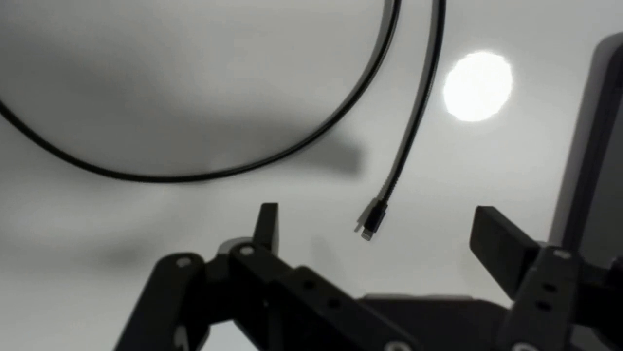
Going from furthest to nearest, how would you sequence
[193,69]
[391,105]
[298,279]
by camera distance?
1. [391,105]
2. [193,69]
3. [298,279]

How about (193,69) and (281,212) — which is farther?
(281,212)

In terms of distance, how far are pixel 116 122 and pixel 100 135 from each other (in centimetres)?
1.1

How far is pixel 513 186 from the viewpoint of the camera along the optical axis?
23.2 cm

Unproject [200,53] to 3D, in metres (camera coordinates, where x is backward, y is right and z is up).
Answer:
(-0.177, -0.056, 0.061)

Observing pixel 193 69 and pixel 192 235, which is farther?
pixel 192 235

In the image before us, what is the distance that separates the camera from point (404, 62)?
19.2 cm

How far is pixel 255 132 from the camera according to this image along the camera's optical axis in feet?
0.642

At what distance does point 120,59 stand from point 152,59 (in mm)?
15

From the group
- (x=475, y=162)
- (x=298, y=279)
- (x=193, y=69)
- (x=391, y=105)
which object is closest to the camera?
(x=298, y=279)

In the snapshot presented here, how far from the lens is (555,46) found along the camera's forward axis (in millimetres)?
199

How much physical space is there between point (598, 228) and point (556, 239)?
25mm

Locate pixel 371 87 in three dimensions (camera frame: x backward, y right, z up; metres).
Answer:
(-0.195, 0.032, 0.049)

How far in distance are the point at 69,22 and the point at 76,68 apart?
2.0 cm

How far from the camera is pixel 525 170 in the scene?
0.748ft

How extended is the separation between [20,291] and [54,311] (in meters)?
0.023

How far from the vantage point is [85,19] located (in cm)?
16.5

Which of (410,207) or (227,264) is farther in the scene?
(410,207)

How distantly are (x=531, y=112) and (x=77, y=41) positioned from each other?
0.246m

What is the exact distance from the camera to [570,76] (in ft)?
0.681

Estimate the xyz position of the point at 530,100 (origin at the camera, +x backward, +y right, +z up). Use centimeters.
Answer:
(-21.0, 12.8, 4.5)

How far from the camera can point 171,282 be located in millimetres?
98

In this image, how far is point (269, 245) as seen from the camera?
0.412ft
